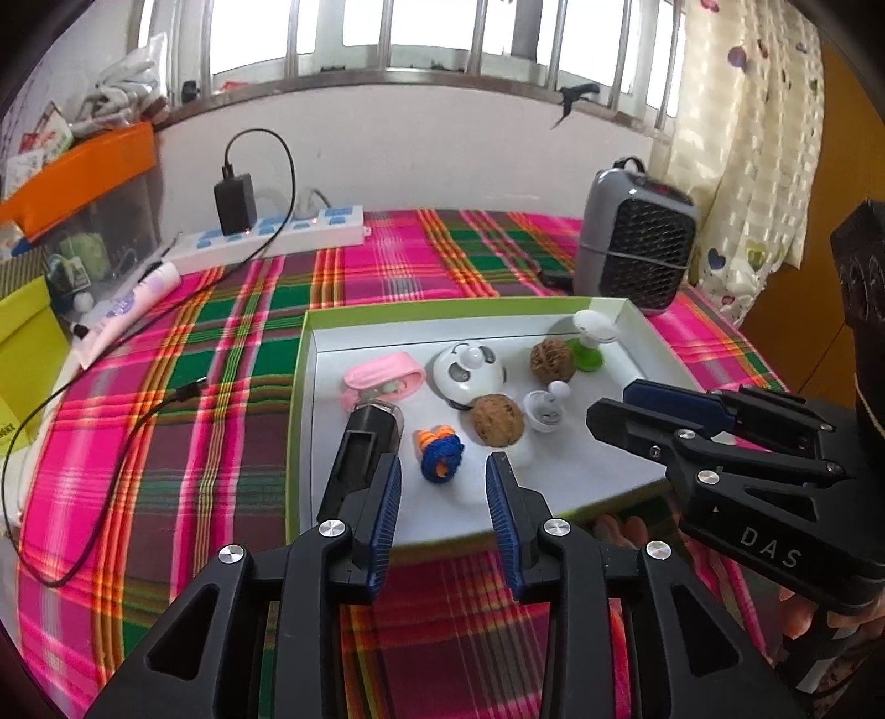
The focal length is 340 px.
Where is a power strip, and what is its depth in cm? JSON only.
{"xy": [336, 225], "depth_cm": 32.9}
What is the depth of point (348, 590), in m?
0.065
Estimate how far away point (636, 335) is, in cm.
23.3
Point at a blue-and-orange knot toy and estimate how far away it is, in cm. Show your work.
Pixel: (441, 448)
Edge pixels: (438, 427), (445, 481)
Size in the image = sqrt((445 - 438)**2 + (481 - 427)**2) = 54 px
True size ~ 2.7 cm
Depth = focal length * true size / size in the image = 340 * 2.7 / 54 = 17.0 cm
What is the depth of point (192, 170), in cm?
34.6
